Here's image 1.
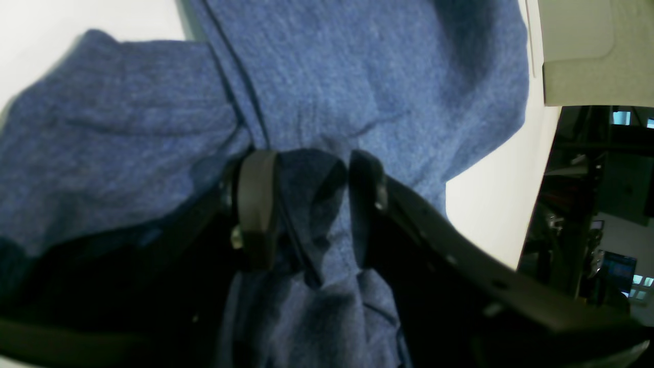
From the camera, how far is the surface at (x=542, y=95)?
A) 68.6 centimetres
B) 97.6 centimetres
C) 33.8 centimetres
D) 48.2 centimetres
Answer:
D
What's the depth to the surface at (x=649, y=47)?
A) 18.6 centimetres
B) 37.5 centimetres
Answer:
B
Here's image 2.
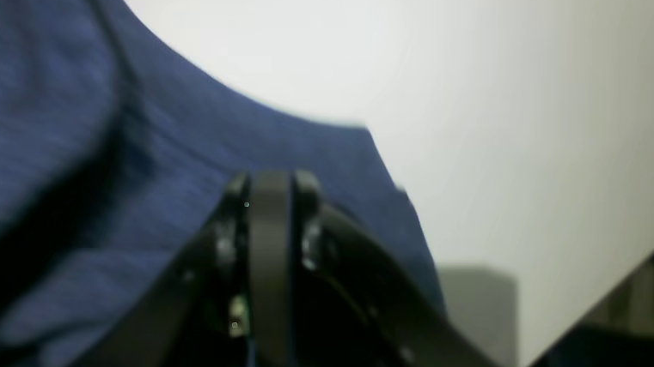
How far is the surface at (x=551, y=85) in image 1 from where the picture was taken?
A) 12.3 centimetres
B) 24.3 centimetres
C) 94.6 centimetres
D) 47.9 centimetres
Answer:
D
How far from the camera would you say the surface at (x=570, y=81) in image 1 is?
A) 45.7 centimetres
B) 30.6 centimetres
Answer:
A
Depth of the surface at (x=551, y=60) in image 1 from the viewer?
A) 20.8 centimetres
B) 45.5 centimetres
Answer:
B
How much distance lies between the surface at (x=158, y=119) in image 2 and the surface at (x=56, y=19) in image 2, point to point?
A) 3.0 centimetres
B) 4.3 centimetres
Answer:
B
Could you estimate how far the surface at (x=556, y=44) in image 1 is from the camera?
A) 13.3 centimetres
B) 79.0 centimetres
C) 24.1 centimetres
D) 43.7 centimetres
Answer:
D
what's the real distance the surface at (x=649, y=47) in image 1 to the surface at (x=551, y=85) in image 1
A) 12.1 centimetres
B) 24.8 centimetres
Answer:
A
